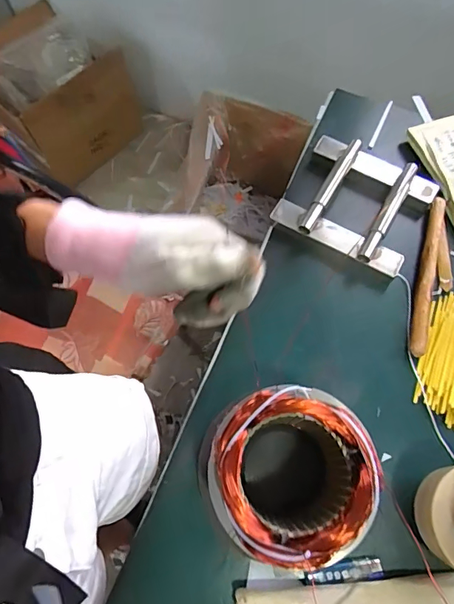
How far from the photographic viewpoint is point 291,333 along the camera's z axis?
595 millimetres

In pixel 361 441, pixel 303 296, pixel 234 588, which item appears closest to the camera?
pixel 361 441

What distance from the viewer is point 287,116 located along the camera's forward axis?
43.28 inches

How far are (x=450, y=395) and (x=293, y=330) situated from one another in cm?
21.3

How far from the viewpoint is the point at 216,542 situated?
49.5 cm

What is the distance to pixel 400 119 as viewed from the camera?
0.71 metres

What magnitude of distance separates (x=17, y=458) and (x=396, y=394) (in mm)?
442

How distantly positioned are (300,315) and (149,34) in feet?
5.07

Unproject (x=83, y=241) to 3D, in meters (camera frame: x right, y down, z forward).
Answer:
(-0.089, -0.038, 0.264)

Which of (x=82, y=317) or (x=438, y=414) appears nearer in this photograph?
(x=438, y=414)

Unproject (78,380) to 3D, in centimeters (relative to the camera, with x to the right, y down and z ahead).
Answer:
(-18.5, 9.8, 52.7)

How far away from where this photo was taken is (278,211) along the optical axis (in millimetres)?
622

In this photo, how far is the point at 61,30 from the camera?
125.9cm

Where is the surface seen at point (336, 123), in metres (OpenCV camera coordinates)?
(0.180, -0.295, 0.699)

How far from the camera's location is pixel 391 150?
700 millimetres

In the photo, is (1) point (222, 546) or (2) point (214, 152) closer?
(1) point (222, 546)

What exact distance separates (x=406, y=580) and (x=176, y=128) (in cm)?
149.4

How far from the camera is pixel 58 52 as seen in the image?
125.6cm

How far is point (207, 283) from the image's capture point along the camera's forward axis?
0.26m

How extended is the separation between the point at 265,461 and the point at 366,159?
18.60 inches

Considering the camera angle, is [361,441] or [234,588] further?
[234,588]

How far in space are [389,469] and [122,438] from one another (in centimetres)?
33.3

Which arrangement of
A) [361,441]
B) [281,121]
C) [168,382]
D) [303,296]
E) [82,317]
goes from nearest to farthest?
[361,441] → [303,296] → [82,317] → [281,121] → [168,382]
